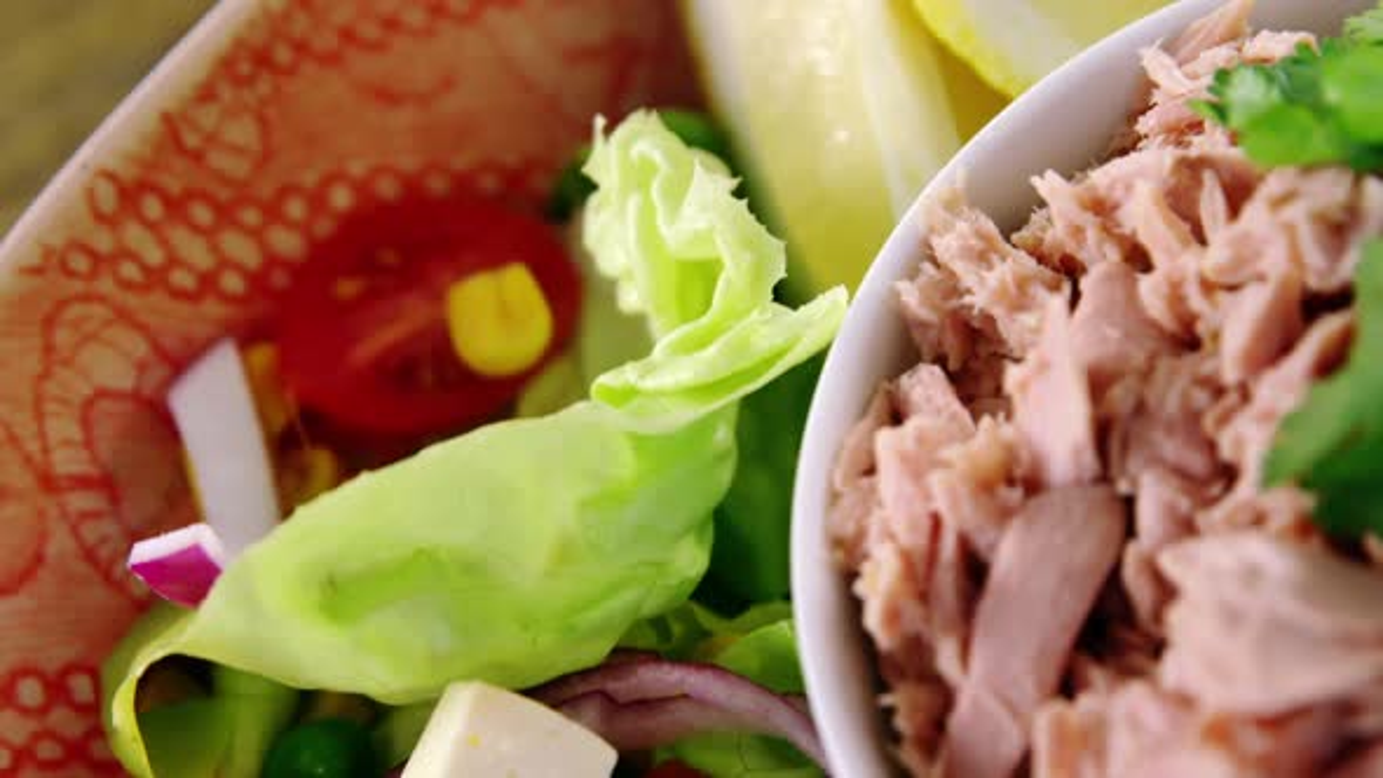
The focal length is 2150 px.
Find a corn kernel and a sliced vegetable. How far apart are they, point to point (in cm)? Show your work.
Corn kernel: pixel (500, 319), depth ~ 19.9 cm
Sliced vegetable: pixel (411, 319), depth ~ 20.1 cm
Difference across the image ~ 0.8 cm
Depth difference = 20.1 - 19.9 = 0.2 cm
Total distance = sqrt(difference across the image**2 + depth difference**2) = sqrt(0.8**2 + 0.2**2) = 0.8 cm
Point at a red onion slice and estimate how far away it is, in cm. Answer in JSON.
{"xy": [676, 704], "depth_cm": 16.9}
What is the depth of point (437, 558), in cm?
16.5
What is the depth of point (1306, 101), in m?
0.139
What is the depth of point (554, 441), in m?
0.164
